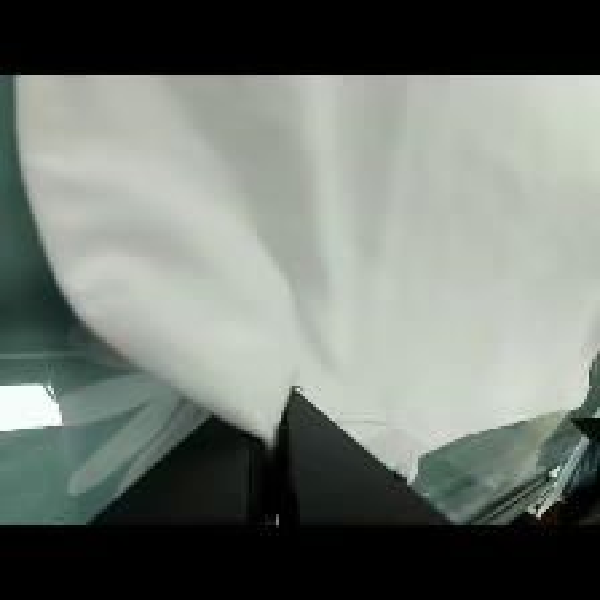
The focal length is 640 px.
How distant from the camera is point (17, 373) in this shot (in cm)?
14.8

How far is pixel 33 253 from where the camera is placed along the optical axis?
13.7 cm

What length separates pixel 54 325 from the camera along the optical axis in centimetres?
14.8

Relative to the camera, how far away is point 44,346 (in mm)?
149

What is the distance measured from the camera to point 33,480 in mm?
166

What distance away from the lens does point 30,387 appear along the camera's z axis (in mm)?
152

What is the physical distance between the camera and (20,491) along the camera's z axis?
16.5 cm

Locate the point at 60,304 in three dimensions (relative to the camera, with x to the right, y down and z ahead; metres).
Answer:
(-0.050, -0.002, 0.146)

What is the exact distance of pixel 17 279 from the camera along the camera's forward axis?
0.451ft

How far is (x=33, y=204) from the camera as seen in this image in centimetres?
13.1
